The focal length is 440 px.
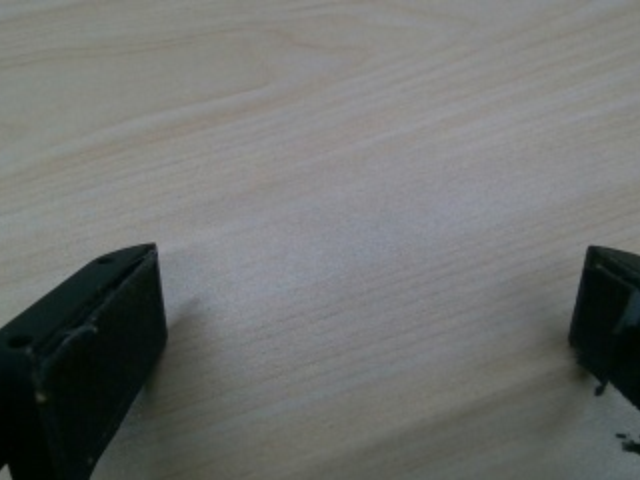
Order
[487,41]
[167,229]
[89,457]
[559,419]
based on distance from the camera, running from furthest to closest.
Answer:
1. [487,41]
2. [167,229]
3. [559,419]
4. [89,457]

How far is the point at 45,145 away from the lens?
0.428ft

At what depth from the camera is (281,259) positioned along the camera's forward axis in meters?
0.11

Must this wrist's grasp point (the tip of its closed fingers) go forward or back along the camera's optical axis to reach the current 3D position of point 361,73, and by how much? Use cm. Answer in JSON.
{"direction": "forward", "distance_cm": 2.3}

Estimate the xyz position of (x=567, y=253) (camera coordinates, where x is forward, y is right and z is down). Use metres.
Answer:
(0.109, 0.063, 0.003)

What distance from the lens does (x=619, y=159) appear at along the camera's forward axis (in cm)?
11.8

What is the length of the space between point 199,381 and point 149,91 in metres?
0.09

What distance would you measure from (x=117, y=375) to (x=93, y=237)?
0.183 ft

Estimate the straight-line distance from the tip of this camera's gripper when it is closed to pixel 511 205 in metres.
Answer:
0.04

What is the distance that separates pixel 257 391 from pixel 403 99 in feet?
0.30

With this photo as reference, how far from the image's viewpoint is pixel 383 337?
103 mm

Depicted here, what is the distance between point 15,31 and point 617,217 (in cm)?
19.9

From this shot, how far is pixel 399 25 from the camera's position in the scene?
0.14 m

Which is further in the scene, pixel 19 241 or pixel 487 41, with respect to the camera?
pixel 487 41

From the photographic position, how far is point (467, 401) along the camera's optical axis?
96 millimetres

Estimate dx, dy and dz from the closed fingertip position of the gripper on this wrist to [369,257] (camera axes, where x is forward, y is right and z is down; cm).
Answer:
(-0.2, 0.1, -0.3)

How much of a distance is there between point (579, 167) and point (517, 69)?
0.04 m

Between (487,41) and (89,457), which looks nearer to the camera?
(89,457)

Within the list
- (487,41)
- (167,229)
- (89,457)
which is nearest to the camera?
(89,457)

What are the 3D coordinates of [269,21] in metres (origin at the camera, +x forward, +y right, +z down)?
(0.148, -0.017, -0.075)

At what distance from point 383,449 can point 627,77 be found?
0.13 metres

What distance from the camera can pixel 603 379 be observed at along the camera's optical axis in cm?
7.9

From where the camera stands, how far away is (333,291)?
0.11 m

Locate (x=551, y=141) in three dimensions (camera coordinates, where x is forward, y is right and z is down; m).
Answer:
(0.122, 0.066, -0.028)

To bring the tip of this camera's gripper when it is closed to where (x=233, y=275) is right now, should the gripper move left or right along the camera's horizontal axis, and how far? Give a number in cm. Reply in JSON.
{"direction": "left", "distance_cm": 3.4}

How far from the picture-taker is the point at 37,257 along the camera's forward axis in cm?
11.6

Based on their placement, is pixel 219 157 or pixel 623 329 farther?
pixel 219 157
